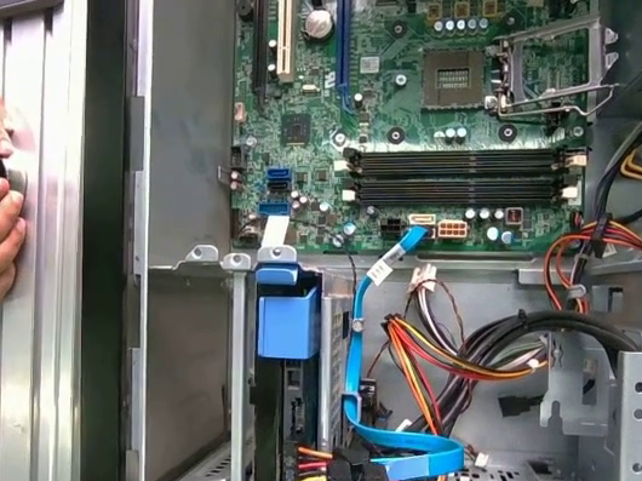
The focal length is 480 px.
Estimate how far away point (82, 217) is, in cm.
20.4
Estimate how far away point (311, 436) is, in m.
0.214
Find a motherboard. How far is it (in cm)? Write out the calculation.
Location: (389, 115)
Edges: (234, 127), (586, 127)
Size in pixels = 586 - 234 = 352 px
Physical size: about 24.2 cm
Distance = focal length * physical size / size in pixels = 480 * 24.2 / 352 = 33.0 cm
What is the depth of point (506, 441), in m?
0.337
